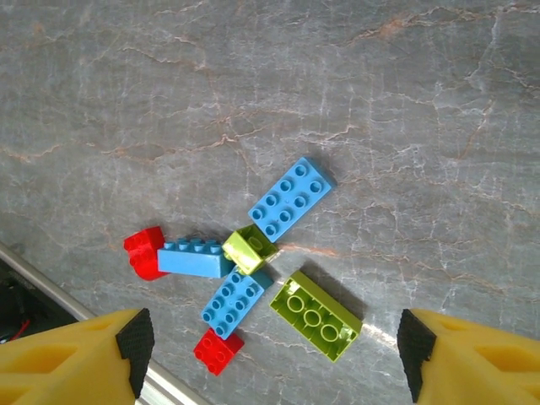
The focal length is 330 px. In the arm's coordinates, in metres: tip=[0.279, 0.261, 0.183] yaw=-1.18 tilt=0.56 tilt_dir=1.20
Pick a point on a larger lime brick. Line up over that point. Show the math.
Larger lime brick: pixel (314, 315)
Spot straight below the gripper: (366, 231)
Error right in the image ≈ -0.036 m
Error up in the image ≈ -0.065 m
Image right, in the arm's axes = (cos(yaw), sin(yaw)) = (cos(-1.18), sin(-1.18)) = (0.381, -0.925)
Image up, in the arm's axes = (-sin(yaw), cos(yaw)) = (0.925, 0.381)
Move = error right × image right + error up × image up = -0.036 × (0.381, -0.925) + (-0.065) × (0.925, 0.381) = (-0.074, 0.009) m
New position = tip + move = (0.279, 0.261) + (-0.074, 0.009) = (0.205, 0.270) m
Length of the move = √((-0.074)² + 0.009²) = 0.075 m
Lined up before the move (within 0.02 m)? 0.075 ≥ 0.02, so no
